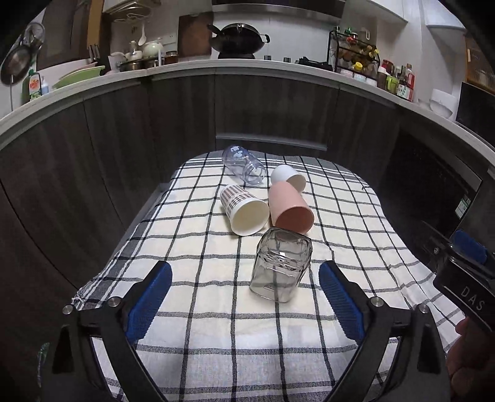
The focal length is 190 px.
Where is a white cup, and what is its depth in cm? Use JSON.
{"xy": [288, 178], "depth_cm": 39.4}
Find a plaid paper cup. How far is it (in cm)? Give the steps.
Pixel: (244, 213)
Edges: (226, 215), (263, 200)
Span in the image = sqrt((263 - 226)^2 + (215 - 200)^2) = 40 px
True span: about 6.7 cm
Depth = focal length * true span / span in the image = 190 * 6.7 / 40 = 31.8 cm
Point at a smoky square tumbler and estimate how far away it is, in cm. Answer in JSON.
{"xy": [281, 264], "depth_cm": 20.2}
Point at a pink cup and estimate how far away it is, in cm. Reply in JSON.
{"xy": [290, 210], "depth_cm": 32.4}
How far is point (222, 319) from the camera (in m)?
0.220
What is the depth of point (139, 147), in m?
0.836
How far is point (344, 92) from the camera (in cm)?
69.1
